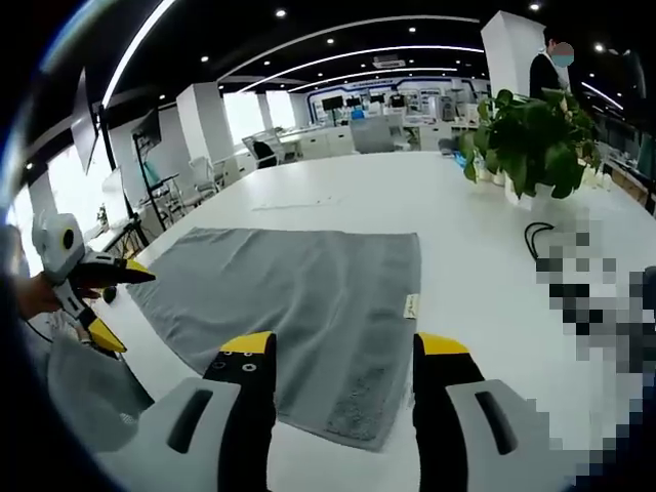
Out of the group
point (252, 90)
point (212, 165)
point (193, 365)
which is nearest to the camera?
point (193, 365)

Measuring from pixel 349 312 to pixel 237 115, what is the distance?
6255 millimetres

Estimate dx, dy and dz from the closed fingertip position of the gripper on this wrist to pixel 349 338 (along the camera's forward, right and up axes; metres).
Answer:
(0.108, 0.000, -0.063)

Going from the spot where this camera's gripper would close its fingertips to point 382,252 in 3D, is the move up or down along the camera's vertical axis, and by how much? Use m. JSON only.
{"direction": "up", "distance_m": 0.032}

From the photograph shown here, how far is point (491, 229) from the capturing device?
35.7 centimetres

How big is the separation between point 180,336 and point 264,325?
16.0 cm

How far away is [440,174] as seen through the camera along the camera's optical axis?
643 mm

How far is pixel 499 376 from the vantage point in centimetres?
14.6

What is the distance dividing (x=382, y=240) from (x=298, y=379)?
276mm

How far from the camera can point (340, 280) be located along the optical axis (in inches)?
12.69

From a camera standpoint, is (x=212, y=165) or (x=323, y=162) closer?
(x=323, y=162)

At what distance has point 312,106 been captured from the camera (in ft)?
19.69

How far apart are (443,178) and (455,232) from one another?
313 mm

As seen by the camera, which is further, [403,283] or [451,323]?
[403,283]

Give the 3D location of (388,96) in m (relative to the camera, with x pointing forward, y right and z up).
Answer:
(5.034, 1.399, 3.993)

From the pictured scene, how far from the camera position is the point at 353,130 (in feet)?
7.48

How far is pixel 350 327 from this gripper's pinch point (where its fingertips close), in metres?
0.13

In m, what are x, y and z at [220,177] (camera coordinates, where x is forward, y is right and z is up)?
(3.597, -2.273, 1.168)

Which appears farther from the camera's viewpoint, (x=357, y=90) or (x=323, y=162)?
(x=357, y=90)

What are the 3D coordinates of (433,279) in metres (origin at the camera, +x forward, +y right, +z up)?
(0.291, 0.136, -0.059)

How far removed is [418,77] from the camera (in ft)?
16.20

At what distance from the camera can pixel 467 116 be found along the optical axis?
2308 millimetres

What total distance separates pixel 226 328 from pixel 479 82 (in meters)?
7.80

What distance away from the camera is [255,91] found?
16.937 ft

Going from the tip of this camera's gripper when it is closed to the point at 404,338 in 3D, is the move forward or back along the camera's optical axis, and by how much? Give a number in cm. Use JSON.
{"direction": "forward", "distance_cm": 9.4}

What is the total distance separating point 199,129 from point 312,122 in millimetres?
3849

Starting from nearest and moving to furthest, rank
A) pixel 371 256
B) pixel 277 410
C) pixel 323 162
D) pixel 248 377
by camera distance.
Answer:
pixel 248 377 < pixel 277 410 < pixel 371 256 < pixel 323 162
